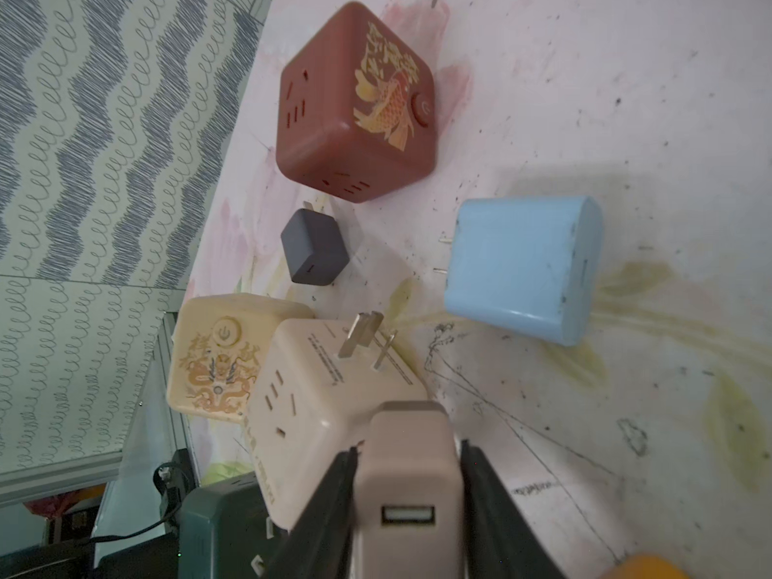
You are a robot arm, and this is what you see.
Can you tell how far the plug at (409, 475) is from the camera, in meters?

0.080 meters or so.

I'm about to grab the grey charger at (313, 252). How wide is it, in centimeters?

Maybe 3.6 centimeters.

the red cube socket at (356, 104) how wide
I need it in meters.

The red cube socket at (356, 104): about 0.080 meters.

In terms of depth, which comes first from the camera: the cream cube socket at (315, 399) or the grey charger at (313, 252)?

That would be the cream cube socket.

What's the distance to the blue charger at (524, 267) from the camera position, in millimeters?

Close to 101 millimeters.

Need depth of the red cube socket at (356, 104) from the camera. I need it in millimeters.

It's 126 millimeters away.

